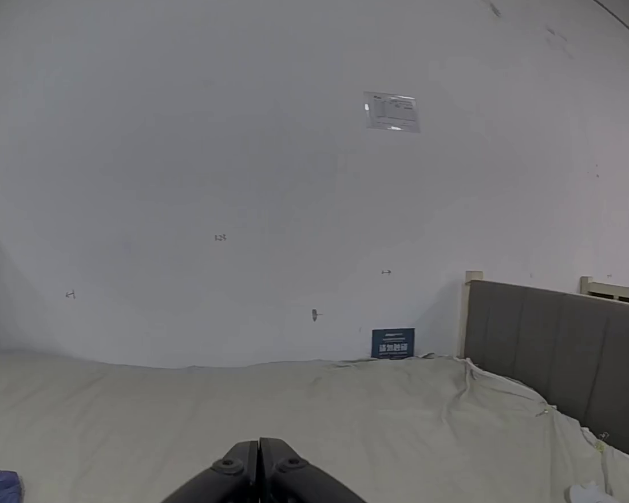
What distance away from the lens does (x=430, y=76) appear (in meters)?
1.28

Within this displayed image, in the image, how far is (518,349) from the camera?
820 mm

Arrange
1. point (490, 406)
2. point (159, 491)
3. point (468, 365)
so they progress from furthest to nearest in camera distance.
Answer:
1. point (468, 365)
2. point (490, 406)
3. point (159, 491)

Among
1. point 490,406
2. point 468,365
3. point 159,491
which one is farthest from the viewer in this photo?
point 468,365

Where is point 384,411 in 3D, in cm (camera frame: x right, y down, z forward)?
(18.2, 38.2, 72.4)

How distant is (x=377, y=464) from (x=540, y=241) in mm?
1338

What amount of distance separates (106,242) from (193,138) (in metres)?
0.52

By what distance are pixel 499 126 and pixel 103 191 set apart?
1718mm

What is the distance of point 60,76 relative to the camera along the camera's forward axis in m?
1.06

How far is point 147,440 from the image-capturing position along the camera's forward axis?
1.732 ft

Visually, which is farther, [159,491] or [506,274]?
[506,274]

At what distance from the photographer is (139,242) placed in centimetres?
110.1

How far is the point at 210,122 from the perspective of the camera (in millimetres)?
1148

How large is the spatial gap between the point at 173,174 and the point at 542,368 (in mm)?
1348

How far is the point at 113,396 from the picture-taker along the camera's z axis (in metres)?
0.72

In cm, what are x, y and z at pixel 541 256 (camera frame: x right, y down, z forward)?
(108.3, -1.9, 133.2)

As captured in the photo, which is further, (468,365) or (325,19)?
(325,19)

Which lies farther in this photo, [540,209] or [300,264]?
[540,209]

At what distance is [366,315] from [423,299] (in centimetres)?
24.2

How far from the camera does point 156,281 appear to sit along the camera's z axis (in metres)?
1.11

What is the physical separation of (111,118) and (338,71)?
3.068ft

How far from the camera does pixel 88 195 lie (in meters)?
1.07

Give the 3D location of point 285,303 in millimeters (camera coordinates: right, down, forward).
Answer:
(-103, 187, 1169)
